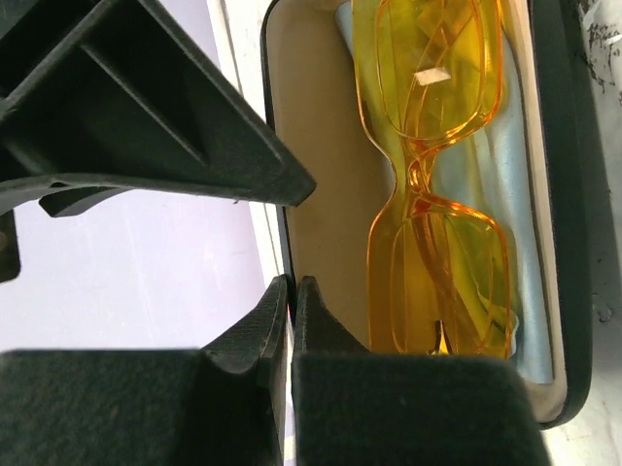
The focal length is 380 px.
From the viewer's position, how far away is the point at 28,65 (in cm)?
11.8

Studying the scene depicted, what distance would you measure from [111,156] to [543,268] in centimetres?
14.8

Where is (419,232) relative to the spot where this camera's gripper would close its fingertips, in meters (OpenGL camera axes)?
(0.048, 0.021, 0.000)

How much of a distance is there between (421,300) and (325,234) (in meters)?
0.046

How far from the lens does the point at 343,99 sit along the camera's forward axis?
6.36 inches

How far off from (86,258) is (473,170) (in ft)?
2.192

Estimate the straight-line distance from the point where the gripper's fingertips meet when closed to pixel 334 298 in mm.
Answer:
16

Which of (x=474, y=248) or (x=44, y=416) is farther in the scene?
(x=474, y=248)

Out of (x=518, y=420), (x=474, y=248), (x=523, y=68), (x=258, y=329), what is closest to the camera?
(x=518, y=420)

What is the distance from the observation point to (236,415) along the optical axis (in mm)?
52

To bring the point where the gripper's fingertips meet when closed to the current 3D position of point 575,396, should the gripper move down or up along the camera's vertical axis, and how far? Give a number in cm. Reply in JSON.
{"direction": "down", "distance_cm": 3.2}

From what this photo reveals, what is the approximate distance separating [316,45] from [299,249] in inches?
3.40

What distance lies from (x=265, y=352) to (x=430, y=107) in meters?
0.114

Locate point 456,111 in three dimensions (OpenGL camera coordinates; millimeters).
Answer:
(52, 47, -140)

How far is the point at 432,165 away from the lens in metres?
0.146

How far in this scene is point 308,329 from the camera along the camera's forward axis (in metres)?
0.092

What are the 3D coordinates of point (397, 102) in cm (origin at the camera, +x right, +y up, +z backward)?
(3.3, 5.4, -15.1)

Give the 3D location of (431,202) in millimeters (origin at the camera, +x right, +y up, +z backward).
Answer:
(45, 14, -147)

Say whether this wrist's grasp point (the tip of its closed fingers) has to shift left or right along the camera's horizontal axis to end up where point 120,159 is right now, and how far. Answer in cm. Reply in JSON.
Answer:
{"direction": "left", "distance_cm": 6.0}

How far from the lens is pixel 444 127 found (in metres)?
0.143

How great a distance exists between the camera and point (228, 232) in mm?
695

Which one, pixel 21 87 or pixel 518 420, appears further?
pixel 21 87

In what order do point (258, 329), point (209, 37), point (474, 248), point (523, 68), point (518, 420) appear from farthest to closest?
point (209, 37)
point (474, 248)
point (523, 68)
point (258, 329)
point (518, 420)

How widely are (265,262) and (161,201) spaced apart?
0.214 metres

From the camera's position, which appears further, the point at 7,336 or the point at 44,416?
the point at 7,336

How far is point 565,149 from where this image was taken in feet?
0.369

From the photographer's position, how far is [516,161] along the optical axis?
0.125 meters
